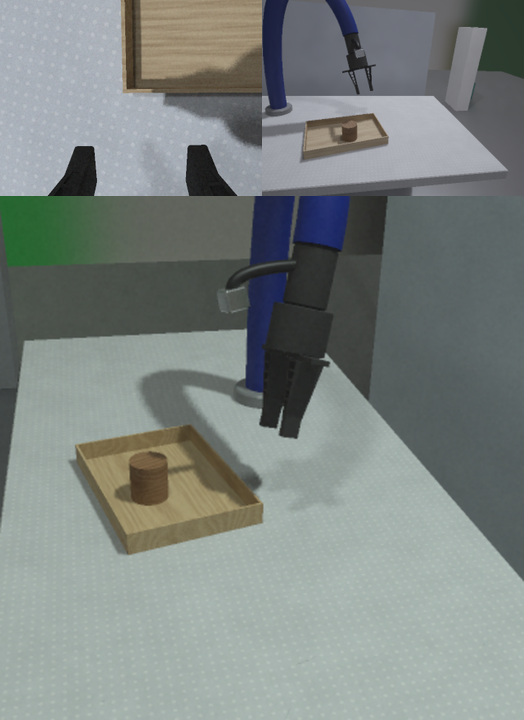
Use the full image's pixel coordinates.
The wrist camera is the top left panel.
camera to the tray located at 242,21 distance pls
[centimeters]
about 22.1 cm
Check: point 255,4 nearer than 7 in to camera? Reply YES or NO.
NO
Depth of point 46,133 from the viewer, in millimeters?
about 264 mm
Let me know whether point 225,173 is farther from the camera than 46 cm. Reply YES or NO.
NO
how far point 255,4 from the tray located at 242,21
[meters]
about 0.013 m
